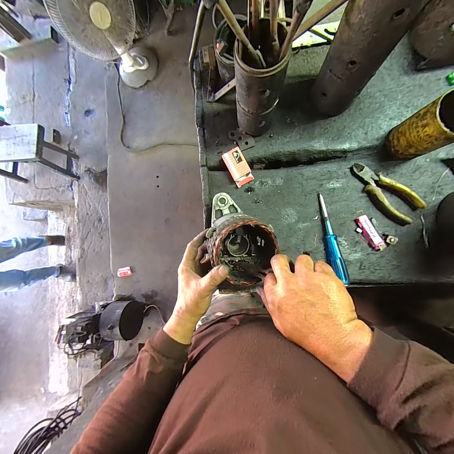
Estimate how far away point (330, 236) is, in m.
0.394
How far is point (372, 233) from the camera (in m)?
0.399
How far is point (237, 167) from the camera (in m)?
0.420
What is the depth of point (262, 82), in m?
0.312
